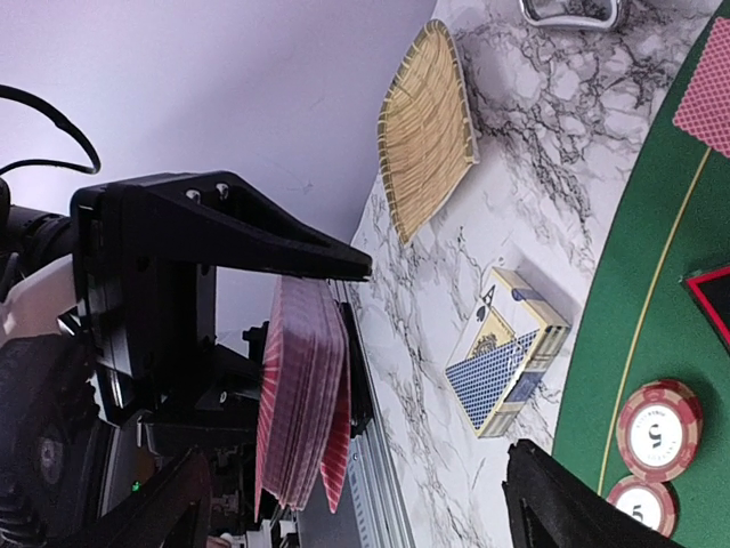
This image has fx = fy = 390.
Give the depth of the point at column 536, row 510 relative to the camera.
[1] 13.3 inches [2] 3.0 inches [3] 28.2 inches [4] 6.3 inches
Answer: 2
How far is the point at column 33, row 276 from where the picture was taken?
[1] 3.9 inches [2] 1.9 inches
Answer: 1
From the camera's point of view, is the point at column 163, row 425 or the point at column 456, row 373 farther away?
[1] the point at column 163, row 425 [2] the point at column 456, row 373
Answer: 2
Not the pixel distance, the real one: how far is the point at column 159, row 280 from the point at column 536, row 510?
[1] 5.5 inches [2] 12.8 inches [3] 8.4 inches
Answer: 1
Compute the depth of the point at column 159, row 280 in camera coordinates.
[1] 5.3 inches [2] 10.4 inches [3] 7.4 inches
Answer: 1
